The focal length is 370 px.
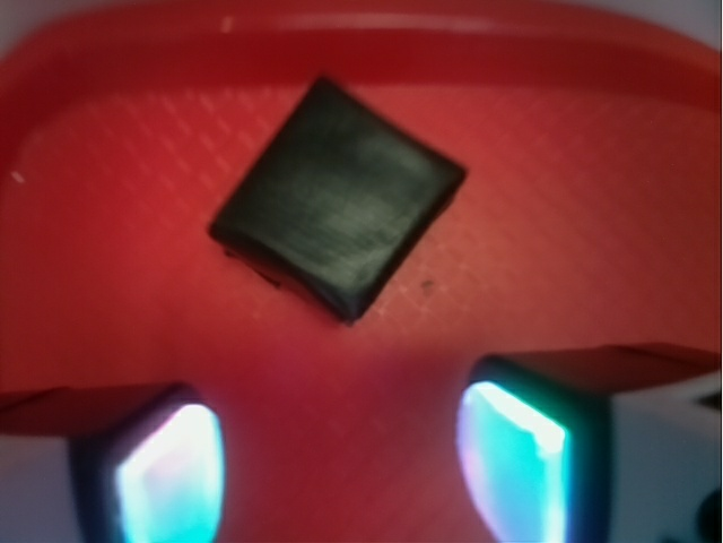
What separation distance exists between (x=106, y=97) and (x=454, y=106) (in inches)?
3.88

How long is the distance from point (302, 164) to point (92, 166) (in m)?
0.062

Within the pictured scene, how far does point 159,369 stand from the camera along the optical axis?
0.099 meters

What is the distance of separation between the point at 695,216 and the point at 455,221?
75 mm

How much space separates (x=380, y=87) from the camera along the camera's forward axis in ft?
0.334

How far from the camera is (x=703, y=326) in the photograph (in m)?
0.100

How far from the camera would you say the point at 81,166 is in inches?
3.98

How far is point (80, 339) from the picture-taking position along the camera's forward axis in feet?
0.324

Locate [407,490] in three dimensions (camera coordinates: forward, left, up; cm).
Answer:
(9.8, -1.7, -5.7)

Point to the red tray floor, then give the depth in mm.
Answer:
(588, 225), 101 mm

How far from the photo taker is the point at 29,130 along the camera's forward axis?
10.0 centimetres

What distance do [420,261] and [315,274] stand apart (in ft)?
0.096

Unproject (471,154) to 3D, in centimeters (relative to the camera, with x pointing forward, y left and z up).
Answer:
(10.2, -3.5, 3.4)

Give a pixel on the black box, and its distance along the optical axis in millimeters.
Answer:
[339,195], 92 millimeters

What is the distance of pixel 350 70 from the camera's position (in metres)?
0.100

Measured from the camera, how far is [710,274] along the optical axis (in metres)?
0.101
